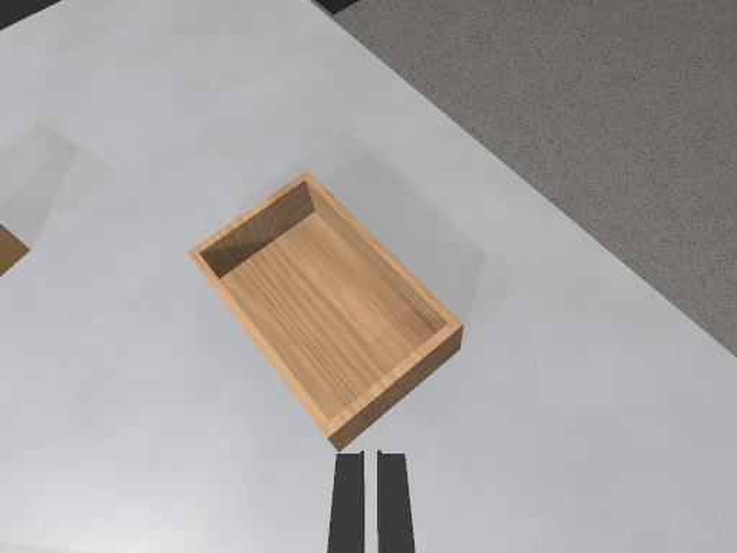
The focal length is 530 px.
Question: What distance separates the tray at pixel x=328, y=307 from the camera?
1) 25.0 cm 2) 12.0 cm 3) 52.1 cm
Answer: 1

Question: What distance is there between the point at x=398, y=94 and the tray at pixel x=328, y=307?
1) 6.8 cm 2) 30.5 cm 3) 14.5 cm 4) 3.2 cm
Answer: 3

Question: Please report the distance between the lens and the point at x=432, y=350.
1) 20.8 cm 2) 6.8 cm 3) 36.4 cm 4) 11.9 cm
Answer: 1

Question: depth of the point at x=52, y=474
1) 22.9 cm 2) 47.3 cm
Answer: 1

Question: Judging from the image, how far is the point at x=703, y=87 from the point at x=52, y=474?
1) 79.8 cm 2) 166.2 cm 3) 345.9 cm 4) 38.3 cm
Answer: 2

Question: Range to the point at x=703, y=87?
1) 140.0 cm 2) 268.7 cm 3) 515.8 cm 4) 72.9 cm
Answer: 1

